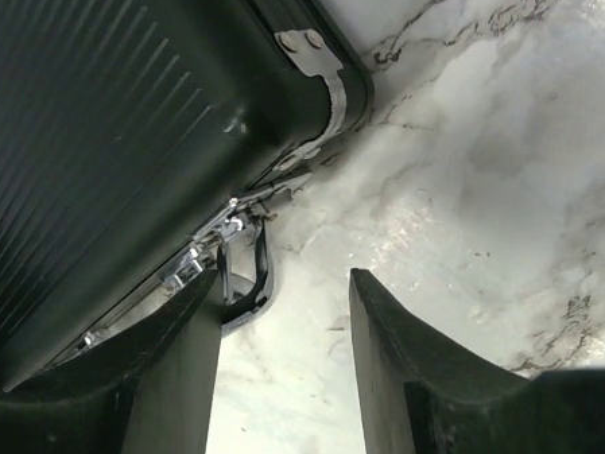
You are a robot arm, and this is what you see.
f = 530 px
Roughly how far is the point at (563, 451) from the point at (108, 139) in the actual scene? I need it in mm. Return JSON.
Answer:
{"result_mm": 146}
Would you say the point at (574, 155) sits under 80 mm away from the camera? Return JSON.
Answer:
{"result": false}
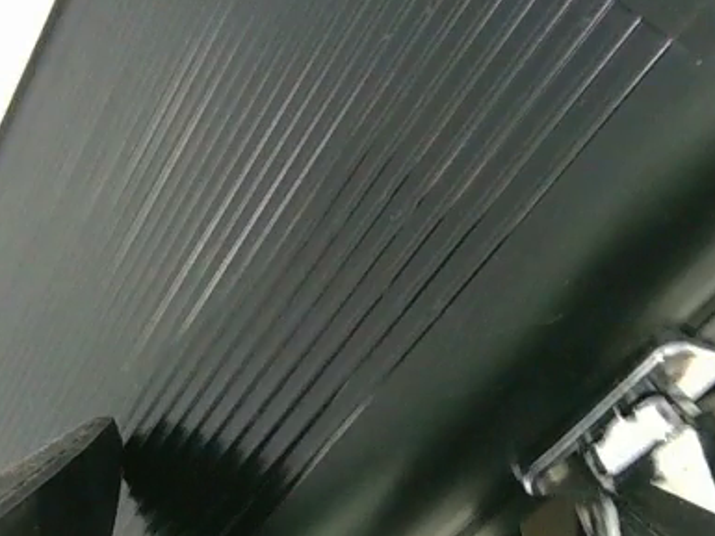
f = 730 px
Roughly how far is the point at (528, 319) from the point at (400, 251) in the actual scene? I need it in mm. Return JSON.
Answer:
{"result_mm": 25}
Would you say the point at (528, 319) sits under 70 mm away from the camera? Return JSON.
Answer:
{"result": false}
